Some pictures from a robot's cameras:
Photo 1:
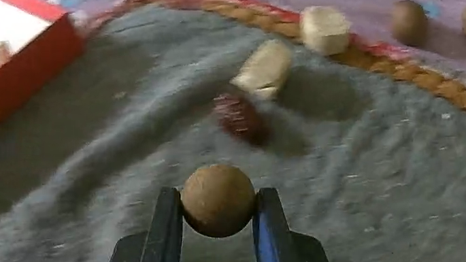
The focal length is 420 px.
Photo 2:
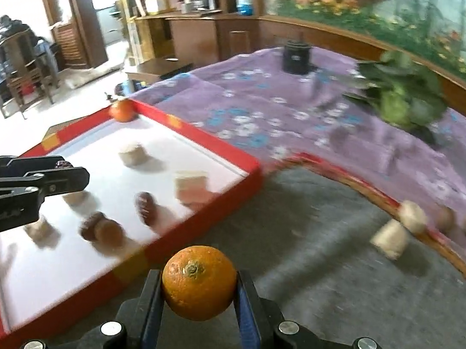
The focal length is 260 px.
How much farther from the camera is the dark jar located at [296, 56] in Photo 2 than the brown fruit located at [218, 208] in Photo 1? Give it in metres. 0.304
